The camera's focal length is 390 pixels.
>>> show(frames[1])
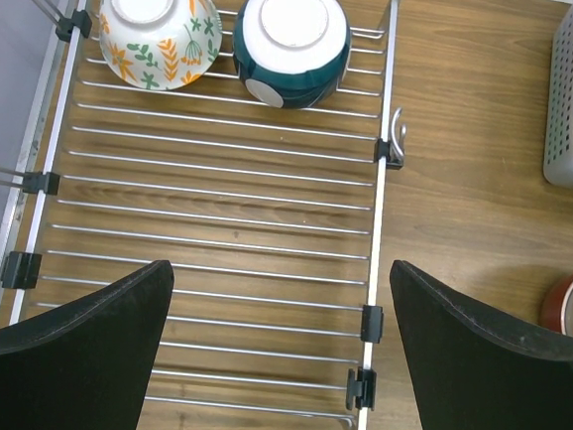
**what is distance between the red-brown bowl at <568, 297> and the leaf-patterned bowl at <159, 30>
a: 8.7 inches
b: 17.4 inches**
b

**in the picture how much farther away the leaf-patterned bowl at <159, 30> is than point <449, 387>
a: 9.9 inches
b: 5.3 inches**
a

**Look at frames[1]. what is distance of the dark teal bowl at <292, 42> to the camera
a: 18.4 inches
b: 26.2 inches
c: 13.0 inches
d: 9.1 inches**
c

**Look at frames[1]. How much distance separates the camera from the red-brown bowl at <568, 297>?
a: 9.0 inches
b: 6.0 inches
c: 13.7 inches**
c

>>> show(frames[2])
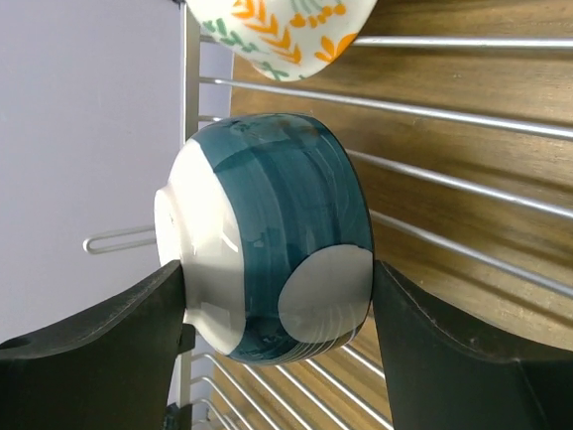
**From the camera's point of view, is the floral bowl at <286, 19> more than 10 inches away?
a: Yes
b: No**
b

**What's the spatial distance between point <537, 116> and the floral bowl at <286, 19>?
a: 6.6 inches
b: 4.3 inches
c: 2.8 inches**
b

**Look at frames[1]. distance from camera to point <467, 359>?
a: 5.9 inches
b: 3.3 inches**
b

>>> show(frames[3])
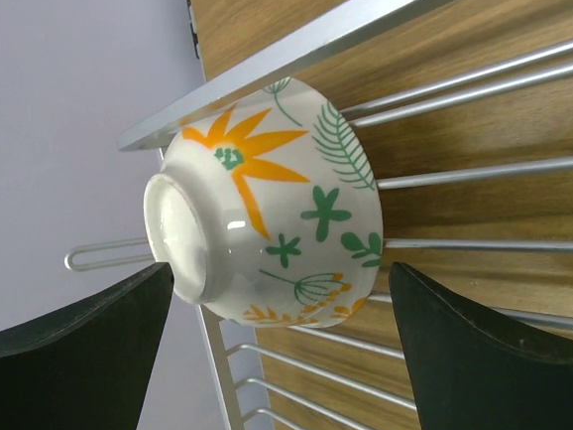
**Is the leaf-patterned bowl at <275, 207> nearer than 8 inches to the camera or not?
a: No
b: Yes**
b

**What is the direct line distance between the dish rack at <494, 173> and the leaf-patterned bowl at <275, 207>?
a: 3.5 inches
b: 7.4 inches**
a

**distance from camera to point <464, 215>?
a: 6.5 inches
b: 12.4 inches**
a

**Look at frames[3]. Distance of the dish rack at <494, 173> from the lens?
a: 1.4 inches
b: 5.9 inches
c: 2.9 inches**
b

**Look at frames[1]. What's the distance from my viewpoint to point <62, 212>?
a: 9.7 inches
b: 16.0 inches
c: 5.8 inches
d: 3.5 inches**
b

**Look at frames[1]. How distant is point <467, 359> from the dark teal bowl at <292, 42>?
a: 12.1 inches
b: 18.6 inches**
a

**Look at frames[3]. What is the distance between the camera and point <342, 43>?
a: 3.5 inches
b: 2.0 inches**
a

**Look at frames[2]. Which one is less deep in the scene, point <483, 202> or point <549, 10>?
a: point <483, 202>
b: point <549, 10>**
b

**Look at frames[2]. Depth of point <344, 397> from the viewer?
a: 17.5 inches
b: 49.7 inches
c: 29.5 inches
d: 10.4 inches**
d

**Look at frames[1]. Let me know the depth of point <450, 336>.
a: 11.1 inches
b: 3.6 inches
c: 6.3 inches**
b

